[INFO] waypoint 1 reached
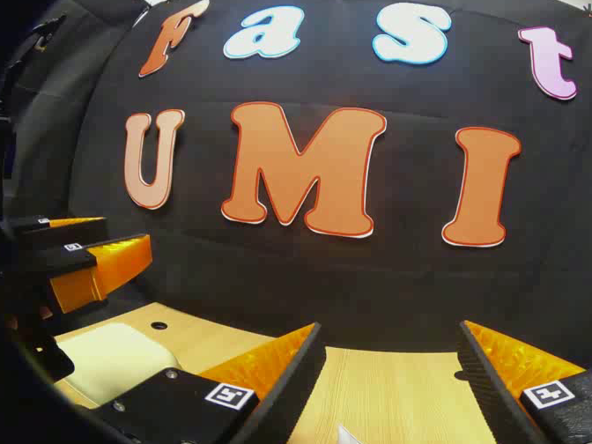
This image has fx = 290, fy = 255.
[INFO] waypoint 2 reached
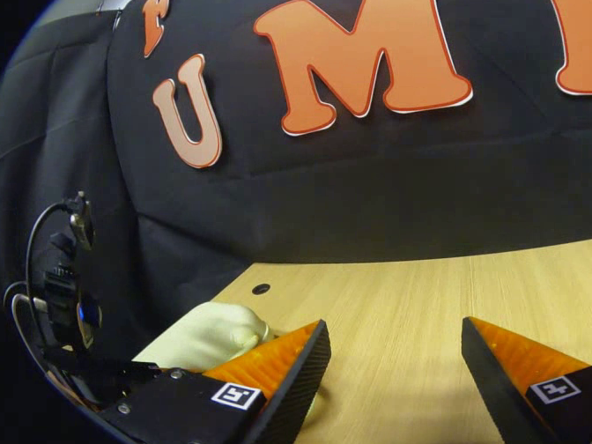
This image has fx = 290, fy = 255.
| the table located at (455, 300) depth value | 0.450 meters |
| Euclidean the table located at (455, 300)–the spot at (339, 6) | 0.647 meters |
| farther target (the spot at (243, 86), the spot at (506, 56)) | The spot at (243, 86) |
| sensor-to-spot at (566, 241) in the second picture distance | 0.405 meters |
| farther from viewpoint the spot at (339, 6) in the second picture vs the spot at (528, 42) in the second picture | The spot at (339, 6) in the second picture |
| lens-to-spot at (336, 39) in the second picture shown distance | 0.389 meters |
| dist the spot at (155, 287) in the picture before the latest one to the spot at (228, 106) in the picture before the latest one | 0.633 meters |
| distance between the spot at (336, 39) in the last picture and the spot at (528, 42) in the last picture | 0.323 meters |
